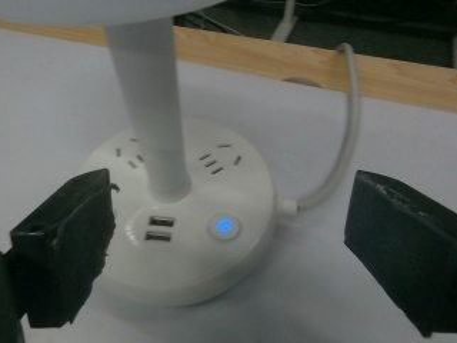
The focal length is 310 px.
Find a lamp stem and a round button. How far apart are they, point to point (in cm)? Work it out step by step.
Lamp stem: at (142, 49), depth ≈ 10.1 cm
Round button: at (224, 225), depth ≈ 15.6 cm
Gap across the image ≈ 7.4 cm
Depth gap = 15.6 − 10.1 = 5.5 cm
Straight-line distance = √(gap across the image² + depth gap²) = √(7.4² + 5.5²) = 9.2 cm
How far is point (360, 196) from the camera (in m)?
0.087
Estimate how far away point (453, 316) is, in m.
0.066
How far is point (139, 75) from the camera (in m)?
0.109
